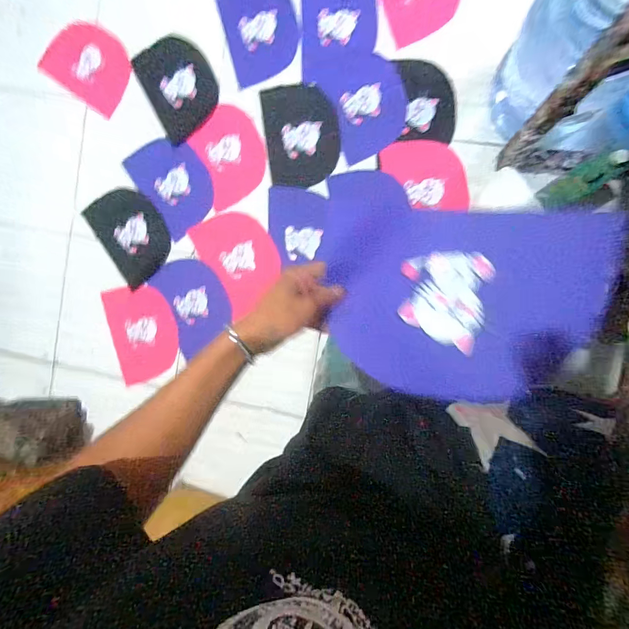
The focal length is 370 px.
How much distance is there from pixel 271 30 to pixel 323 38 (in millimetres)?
151

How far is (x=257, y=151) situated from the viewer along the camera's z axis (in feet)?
3.373

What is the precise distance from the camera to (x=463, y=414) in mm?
394

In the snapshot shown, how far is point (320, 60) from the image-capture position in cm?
99.4

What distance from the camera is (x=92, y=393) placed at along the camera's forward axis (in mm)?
1269

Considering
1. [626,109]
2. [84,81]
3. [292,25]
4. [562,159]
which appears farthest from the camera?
[84,81]

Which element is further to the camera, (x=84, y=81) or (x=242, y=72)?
(x=84, y=81)

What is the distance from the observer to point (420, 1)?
3.074 feet

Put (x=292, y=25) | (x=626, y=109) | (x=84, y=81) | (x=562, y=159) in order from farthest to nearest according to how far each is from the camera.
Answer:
(x=84, y=81)
(x=292, y=25)
(x=562, y=159)
(x=626, y=109)

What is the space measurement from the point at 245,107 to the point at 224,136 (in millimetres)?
96

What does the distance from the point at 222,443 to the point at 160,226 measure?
666 millimetres

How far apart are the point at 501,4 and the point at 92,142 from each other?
1.178 m

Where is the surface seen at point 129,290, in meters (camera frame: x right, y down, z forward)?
(-0.558, -0.073, 1.112)

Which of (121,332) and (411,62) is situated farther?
(121,332)

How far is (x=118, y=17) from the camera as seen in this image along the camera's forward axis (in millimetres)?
1076

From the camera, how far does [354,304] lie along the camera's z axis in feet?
3.350

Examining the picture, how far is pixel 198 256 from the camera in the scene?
1083 mm

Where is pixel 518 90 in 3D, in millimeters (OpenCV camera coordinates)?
(415, -458, 734)

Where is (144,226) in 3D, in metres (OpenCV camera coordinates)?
(-0.508, -0.265, 1.096)

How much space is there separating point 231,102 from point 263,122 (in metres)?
0.117

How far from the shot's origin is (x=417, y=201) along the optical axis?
96.2cm

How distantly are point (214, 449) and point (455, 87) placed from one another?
1.195 m
